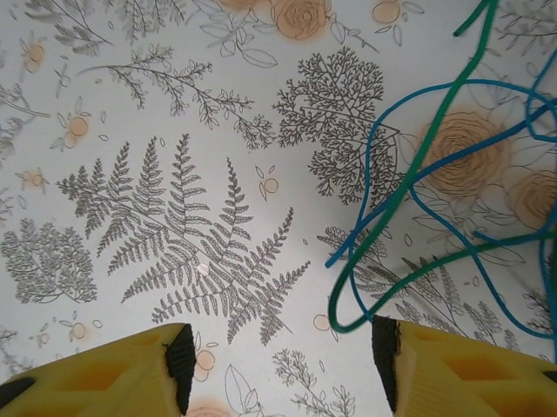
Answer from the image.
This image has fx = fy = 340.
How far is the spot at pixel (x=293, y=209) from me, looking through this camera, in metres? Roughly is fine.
~0.17 m

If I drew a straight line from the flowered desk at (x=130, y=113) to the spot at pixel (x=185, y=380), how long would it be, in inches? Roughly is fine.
~6 in

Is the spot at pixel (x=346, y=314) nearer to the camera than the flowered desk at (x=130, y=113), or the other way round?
The spot at pixel (x=346, y=314)

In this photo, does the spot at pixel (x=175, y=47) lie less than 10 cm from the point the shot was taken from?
No

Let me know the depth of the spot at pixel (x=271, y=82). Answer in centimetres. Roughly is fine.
~18 cm

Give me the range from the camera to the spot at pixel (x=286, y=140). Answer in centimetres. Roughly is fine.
~17 cm

